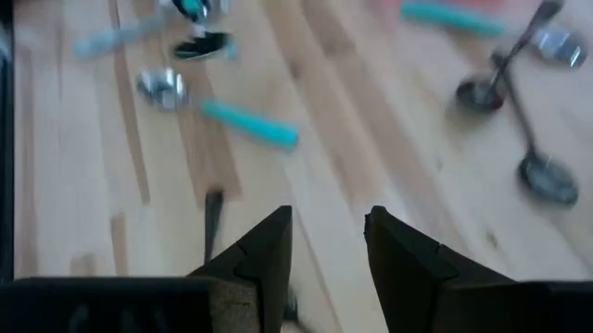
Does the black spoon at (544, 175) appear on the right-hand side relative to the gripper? yes
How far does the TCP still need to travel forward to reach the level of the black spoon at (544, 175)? 14.5 centimeters
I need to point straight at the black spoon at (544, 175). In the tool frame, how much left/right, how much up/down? 20.2 centimeters right, 4.1 centimeters down
